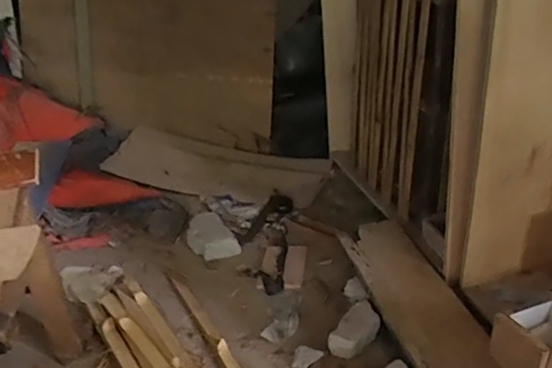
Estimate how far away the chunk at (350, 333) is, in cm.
124.1
